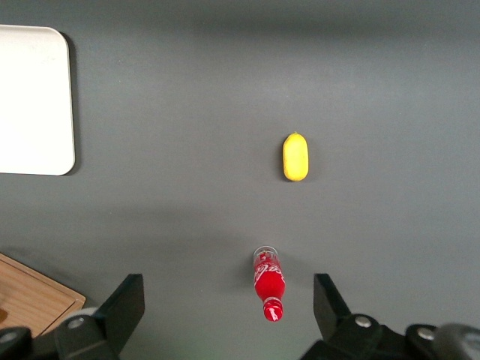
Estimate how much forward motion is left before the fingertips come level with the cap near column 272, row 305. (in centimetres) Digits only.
24.3
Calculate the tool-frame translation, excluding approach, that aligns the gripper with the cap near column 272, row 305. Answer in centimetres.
right 5.0, then down 16.0
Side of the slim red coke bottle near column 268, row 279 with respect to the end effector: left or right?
right
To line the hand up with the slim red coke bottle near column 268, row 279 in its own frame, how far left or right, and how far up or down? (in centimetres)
right 4.9, then down 14.9
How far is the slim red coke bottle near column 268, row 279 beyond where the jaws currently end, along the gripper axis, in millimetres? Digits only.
301
